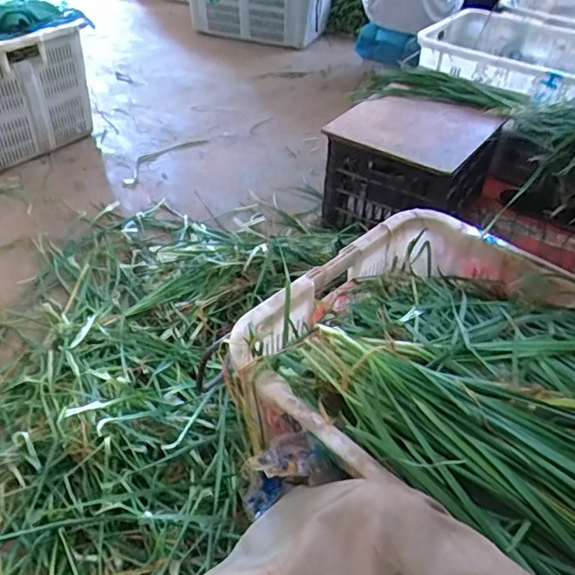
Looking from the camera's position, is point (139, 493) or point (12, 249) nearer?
point (139, 493)

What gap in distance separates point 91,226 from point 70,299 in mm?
285

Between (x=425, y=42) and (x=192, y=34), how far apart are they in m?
1.419

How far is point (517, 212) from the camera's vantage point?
4.582 ft

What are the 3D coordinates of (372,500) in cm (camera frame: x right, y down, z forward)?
(7.5, 18.7, 46.8)

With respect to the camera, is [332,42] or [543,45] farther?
[332,42]

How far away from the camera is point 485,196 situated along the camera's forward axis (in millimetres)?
1487

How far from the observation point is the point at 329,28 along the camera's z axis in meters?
2.661

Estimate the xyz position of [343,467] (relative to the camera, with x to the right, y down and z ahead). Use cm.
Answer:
(5.9, 18.9, 56.0)

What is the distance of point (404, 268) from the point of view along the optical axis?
913 mm

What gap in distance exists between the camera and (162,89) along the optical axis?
211.4cm

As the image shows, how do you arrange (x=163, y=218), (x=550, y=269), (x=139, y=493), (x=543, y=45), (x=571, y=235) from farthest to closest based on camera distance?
(x=543, y=45) > (x=163, y=218) > (x=571, y=235) > (x=139, y=493) > (x=550, y=269)

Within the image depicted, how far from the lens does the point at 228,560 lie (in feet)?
1.979

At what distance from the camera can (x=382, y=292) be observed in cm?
82.9

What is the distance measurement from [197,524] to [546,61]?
1.732 m

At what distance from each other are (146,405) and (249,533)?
39.3cm

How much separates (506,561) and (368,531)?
113 mm

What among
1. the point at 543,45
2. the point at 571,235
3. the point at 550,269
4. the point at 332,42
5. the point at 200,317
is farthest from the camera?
the point at 332,42

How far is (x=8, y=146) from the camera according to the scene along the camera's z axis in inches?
62.31

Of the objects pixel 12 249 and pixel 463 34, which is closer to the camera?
pixel 12 249

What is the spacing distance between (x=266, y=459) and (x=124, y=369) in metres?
0.476

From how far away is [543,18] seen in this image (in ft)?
5.810

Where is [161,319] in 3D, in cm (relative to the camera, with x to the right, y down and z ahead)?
(-26.8, 6.9, 113.4)
